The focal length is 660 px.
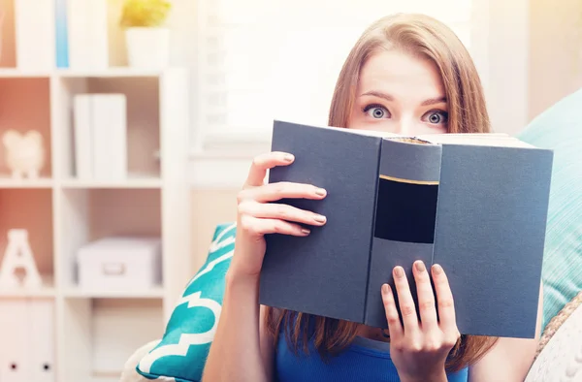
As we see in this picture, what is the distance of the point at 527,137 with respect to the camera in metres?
1.38

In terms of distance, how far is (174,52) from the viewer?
8.19 ft

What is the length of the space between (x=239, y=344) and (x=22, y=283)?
162 cm

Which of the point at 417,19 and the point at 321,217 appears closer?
the point at 321,217

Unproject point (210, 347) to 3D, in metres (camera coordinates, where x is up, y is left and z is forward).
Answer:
(-0.24, 0.12, 1.00)

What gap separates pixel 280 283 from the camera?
2.67ft

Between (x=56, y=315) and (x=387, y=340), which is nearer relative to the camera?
(x=387, y=340)

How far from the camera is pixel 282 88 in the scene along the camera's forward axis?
8.27 ft

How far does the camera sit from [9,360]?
234 centimetres

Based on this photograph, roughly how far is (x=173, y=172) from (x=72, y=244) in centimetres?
46

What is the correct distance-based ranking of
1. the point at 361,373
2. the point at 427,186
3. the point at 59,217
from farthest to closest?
the point at 59,217 > the point at 361,373 > the point at 427,186

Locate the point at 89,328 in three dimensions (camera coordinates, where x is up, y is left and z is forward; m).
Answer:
(-0.53, 0.78, 2.54)

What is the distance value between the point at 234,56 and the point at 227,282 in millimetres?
1727

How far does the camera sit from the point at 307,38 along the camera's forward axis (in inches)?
97.6

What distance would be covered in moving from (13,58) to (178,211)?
875 mm

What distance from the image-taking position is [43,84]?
2506 mm

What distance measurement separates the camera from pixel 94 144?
226 cm

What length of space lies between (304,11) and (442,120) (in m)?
1.63

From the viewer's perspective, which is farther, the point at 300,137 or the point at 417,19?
the point at 417,19

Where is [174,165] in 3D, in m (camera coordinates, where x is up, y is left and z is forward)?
(0.09, 0.41, 2.29)

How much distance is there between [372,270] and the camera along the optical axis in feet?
2.51

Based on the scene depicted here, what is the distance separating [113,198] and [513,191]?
2.03 m

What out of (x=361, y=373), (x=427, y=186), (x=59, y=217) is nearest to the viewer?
(x=427, y=186)
